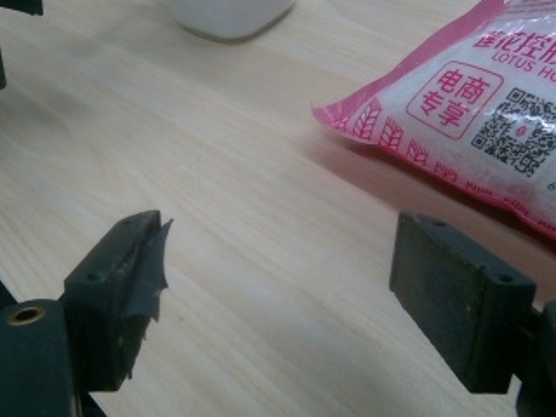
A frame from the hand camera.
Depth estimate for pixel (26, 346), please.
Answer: 0.053 m
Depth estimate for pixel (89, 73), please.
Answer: 0.235 m
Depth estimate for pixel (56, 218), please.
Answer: 0.169 m
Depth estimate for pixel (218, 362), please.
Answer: 0.129 m
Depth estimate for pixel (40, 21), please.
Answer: 0.282 m
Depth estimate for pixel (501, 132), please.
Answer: 0.128 m
